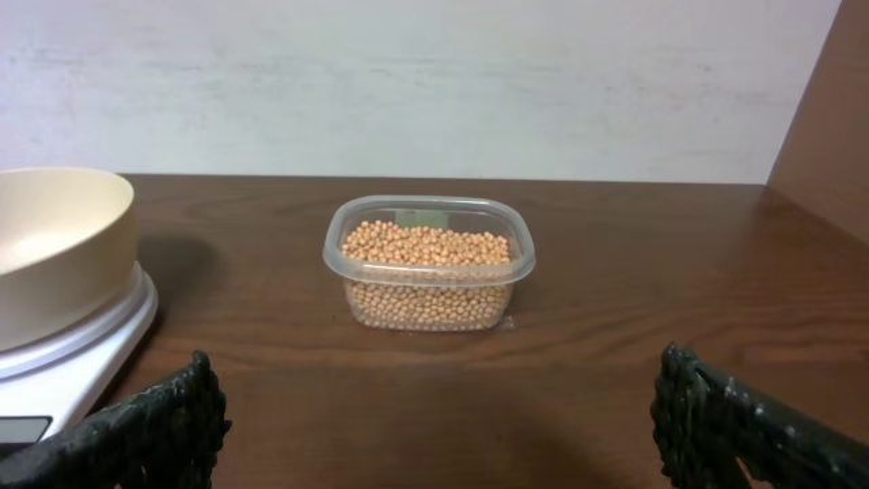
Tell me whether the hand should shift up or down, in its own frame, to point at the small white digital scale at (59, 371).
down
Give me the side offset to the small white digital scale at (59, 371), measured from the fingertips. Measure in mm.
left: 235 millimetres
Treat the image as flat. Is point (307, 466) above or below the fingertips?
below
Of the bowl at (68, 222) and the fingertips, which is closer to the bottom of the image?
the fingertips
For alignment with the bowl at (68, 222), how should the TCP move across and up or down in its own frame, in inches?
left: 11.4 inches / down: 2.3 inches
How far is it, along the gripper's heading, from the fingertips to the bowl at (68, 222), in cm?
24.8 centimetres
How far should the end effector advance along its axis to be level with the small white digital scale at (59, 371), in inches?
5.6 inches
